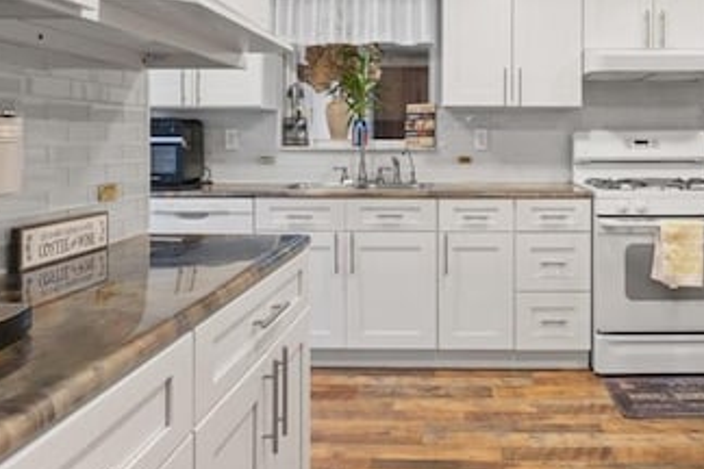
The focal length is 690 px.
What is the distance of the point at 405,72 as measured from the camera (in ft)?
13.7

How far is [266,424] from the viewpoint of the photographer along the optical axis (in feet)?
5.42

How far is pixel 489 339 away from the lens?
3558 millimetres

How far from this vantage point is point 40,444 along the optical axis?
805mm

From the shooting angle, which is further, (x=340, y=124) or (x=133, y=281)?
(x=340, y=124)

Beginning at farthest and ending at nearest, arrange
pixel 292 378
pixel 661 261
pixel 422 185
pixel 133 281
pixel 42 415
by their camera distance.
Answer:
1. pixel 422 185
2. pixel 661 261
3. pixel 292 378
4. pixel 133 281
5. pixel 42 415

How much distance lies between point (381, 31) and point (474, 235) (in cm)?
137

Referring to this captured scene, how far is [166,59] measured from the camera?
1.98 metres

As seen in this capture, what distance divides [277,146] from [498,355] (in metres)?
1.79

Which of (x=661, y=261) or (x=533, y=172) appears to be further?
(x=533, y=172)

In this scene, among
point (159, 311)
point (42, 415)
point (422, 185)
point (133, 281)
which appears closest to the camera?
point (42, 415)

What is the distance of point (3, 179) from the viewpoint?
1.09 metres

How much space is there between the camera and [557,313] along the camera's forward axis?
3.49m

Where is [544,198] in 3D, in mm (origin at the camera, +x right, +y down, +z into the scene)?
(983, -180, 3416)

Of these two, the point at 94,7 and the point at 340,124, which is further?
the point at 340,124

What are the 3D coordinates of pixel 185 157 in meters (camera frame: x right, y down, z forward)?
(-0.88, -0.43, 3.88)

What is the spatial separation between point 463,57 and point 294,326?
2.32m

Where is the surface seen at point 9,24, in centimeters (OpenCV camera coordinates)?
(-64, -40, 137)

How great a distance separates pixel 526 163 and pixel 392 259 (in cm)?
110

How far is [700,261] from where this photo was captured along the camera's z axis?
10.4 ft

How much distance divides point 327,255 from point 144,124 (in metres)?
1.61

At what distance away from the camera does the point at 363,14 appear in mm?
3977

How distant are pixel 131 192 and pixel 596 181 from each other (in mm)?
2551
